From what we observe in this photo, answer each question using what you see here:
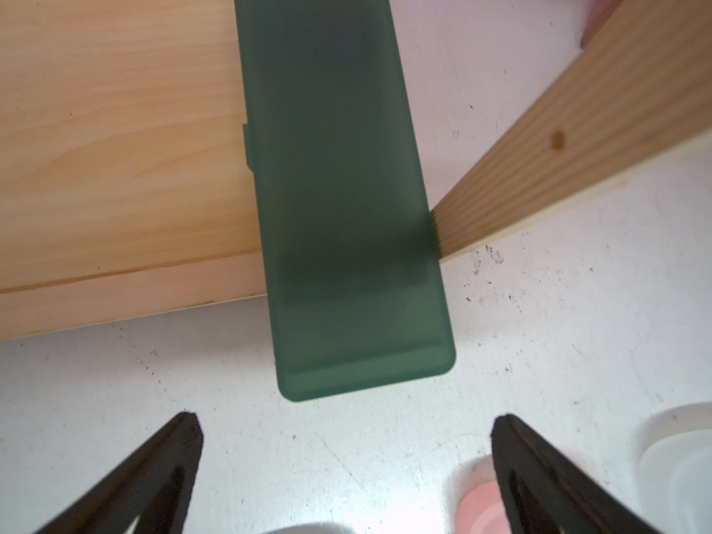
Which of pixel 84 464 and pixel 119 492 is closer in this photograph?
pixel 119 492

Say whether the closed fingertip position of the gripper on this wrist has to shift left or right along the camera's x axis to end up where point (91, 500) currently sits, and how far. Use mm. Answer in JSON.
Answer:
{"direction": "left", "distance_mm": 54}

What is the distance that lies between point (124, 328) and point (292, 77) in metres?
0.143

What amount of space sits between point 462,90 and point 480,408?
0.174 meters

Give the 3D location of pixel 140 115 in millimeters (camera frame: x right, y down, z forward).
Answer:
(-108, -71, 146)

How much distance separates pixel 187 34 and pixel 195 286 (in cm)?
12.5

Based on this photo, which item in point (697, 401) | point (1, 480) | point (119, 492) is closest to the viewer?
point (119, 492)

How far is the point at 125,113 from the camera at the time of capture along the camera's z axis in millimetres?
146

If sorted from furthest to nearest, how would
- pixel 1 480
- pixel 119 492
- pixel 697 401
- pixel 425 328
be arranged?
pixel 697 401 → pixel 1 480 → pixel 425 328 → pixel 119 492

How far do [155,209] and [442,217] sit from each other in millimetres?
130

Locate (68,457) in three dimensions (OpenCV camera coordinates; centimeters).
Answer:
(-14.1, 8.8, 14.4)

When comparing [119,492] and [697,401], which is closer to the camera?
[119,492]

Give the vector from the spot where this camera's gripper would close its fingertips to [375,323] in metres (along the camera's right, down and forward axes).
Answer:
(0.009, -0.029, 0.021)

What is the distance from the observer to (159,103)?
0.484 ft

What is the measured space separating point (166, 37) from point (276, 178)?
0.348 feet

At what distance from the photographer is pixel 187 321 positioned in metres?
0.155

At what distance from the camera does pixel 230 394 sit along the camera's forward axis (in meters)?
0.153

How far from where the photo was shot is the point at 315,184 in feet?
0.402

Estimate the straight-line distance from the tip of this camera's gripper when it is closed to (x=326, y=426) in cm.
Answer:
6.7

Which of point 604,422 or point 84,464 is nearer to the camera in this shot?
point 84,464

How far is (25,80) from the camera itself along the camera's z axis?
0.474 ft

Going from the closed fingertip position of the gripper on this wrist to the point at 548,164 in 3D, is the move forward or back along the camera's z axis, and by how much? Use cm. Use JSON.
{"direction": "back", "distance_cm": 3.7}

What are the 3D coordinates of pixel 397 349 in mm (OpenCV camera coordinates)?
(16, 30, 116)

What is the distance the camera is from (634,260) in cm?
17.9

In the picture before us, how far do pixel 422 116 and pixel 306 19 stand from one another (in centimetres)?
8.2

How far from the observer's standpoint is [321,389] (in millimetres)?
115

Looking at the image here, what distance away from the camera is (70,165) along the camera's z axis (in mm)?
139
